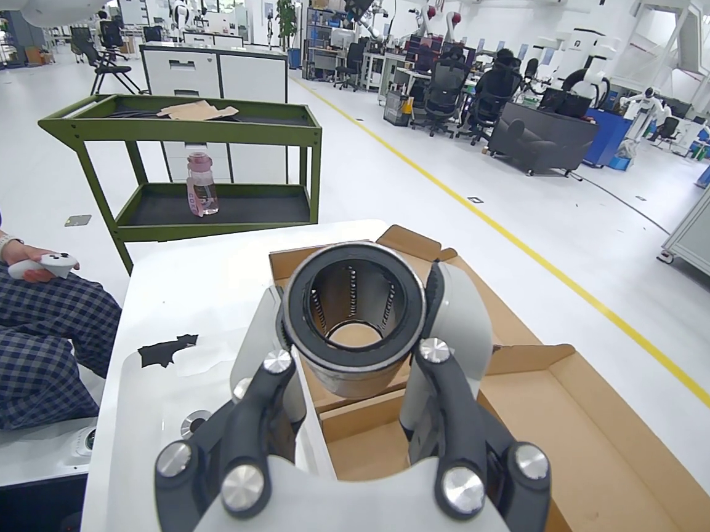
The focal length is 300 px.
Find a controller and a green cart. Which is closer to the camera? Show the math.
Controller: at (60, 265), depth ≈ 59.7 cm
Green cart: at (156, 213), depth ≈ 105.5 cm
Compare the depths: 59.7 < 105.5
Closer: controller
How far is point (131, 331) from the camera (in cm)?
47.8
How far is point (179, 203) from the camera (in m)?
1.124
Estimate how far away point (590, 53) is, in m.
2.570
